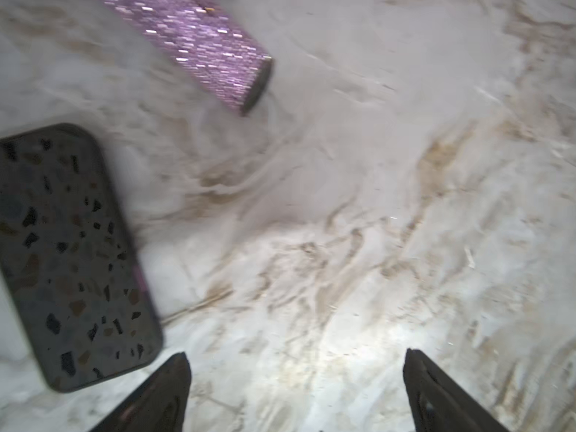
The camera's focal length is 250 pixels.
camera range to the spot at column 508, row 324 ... 19 centimeters
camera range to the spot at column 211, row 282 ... 17 centimeters
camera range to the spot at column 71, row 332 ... 16 centimeters
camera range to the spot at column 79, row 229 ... 16 centimeters
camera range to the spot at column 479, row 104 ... 18 centimeters
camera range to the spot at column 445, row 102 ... 18 centimeters
